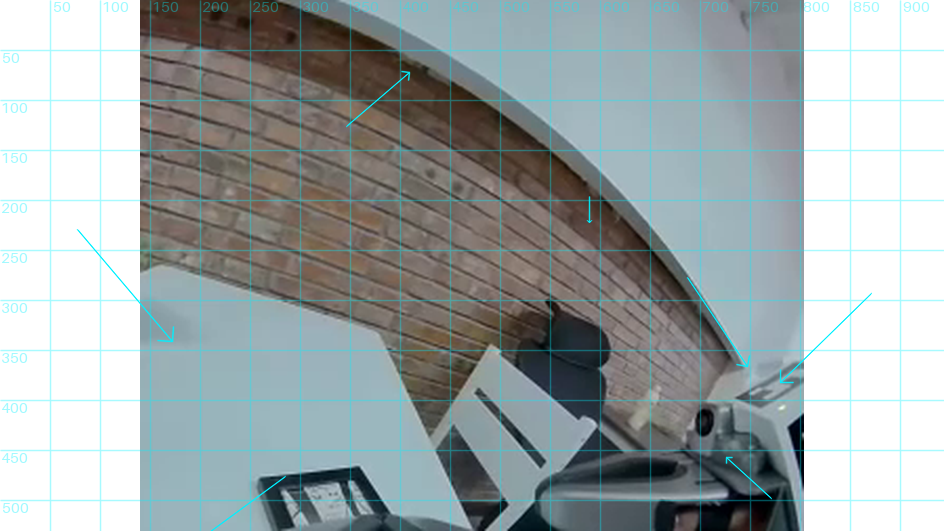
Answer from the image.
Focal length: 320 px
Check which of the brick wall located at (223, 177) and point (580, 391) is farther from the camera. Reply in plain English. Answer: Point (580, 391) is further.
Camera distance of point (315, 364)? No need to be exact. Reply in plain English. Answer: Approximately 46 cm.
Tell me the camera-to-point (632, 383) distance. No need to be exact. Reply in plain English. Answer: That's 152 cm.
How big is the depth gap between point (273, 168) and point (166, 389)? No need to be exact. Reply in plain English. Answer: Something like 44 cm.
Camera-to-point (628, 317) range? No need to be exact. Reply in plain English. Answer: Point (628, 317) sits about 137 cm away.
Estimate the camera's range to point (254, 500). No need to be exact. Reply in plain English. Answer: Around 17 cm.
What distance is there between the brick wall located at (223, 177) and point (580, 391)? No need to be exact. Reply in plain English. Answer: My estimate is 118 cm.
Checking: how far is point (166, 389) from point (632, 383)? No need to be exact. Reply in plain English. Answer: That's roughly 179 cm.
